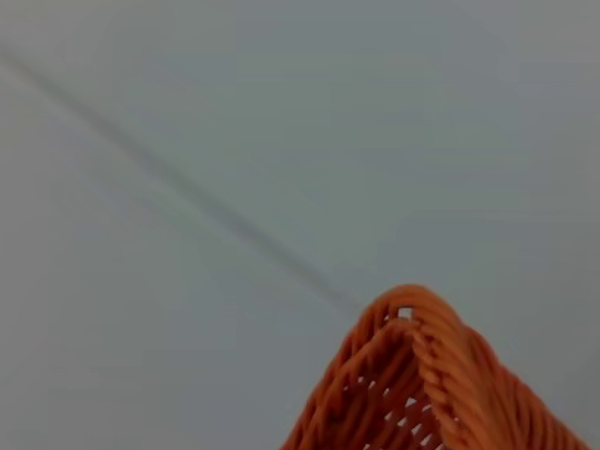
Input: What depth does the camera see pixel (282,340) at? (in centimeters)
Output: 33.7 cm.
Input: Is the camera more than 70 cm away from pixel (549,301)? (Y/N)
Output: N.
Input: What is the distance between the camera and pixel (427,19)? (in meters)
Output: 0.325 m.
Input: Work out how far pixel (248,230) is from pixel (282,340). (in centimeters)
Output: 4.4 cm.
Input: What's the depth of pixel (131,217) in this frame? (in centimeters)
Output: 36.1 cm.
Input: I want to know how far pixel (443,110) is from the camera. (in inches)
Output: 12.6 in.
